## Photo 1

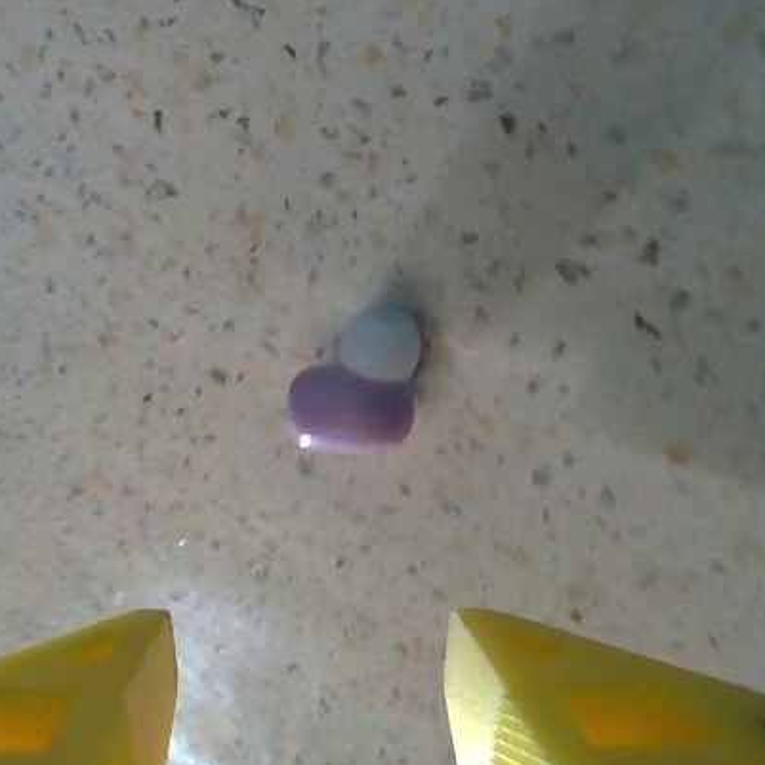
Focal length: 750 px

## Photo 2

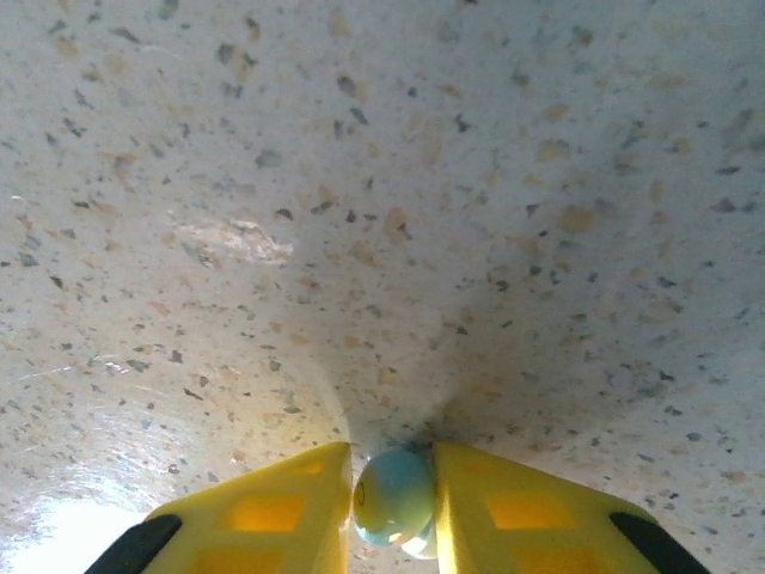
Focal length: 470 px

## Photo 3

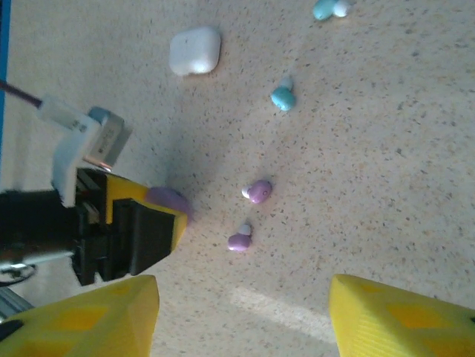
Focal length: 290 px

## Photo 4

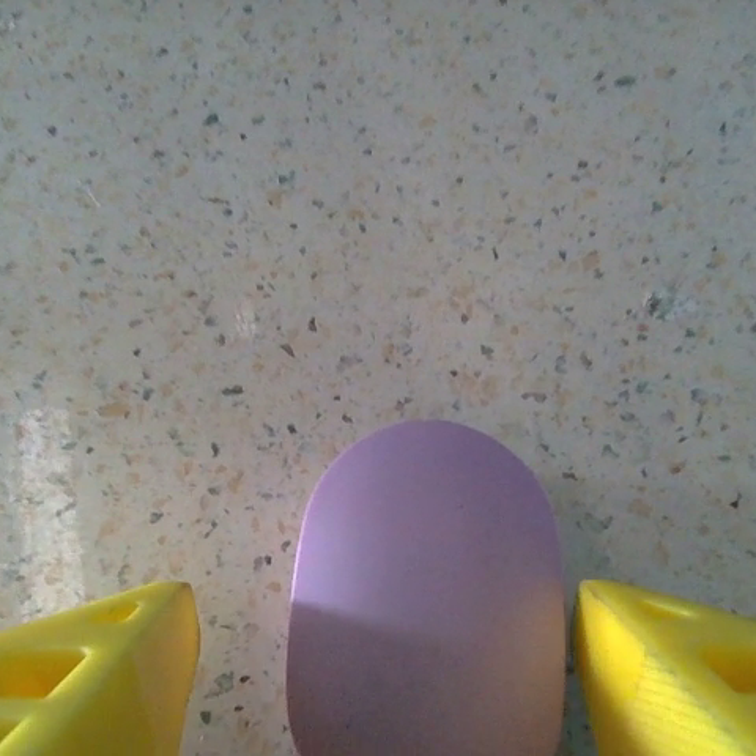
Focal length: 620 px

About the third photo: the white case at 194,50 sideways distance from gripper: Left: 4.5 cm
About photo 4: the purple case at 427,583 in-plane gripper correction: Right: 0.6 cm, then up: 0.7 cm
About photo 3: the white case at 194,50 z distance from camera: 28.2 cm
